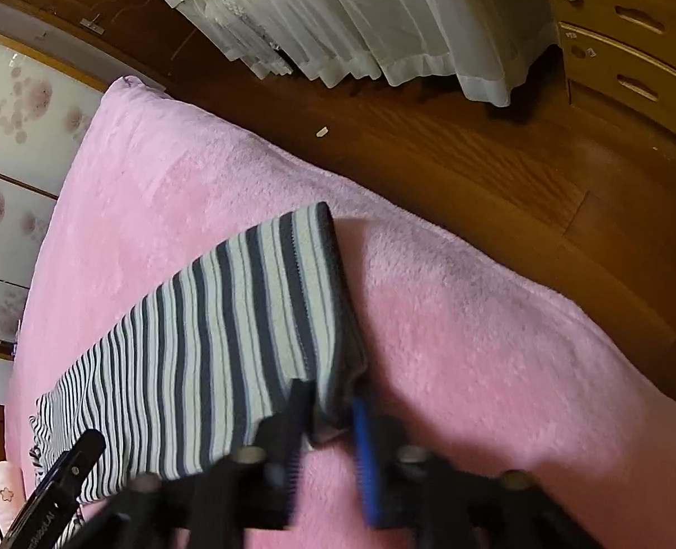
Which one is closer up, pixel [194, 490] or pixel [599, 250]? pixel [194, 490]
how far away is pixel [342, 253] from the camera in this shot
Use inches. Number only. 5.3
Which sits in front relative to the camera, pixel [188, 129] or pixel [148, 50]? pixel [188, 129]
